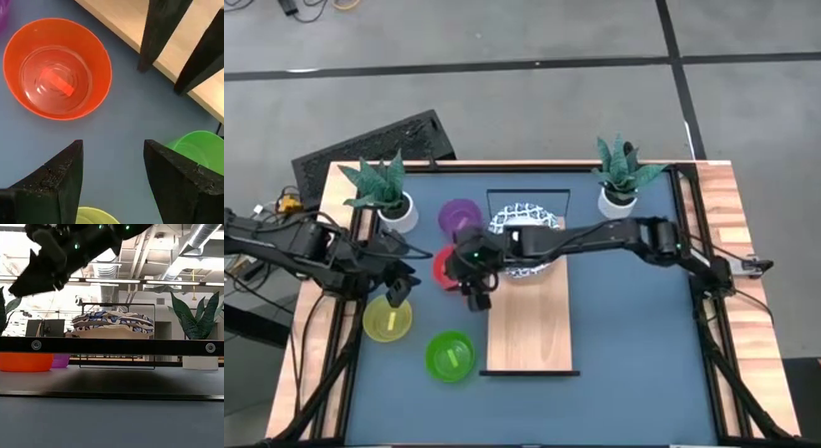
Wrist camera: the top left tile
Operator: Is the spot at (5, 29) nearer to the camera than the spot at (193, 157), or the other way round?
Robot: the spot at (5, 29)
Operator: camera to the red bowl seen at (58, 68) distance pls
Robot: roughly 9.9 in
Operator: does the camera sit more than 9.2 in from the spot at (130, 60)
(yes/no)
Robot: yes
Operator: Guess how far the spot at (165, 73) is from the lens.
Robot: roughly 10.9 in
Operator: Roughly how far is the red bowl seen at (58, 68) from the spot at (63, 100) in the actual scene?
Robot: roughly 1.6 in
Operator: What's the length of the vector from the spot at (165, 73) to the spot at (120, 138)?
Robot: roughly 4.2 in
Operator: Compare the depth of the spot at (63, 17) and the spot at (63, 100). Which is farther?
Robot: the spot at (63, 17)
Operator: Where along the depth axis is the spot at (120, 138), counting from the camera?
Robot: roughly 11.0 in
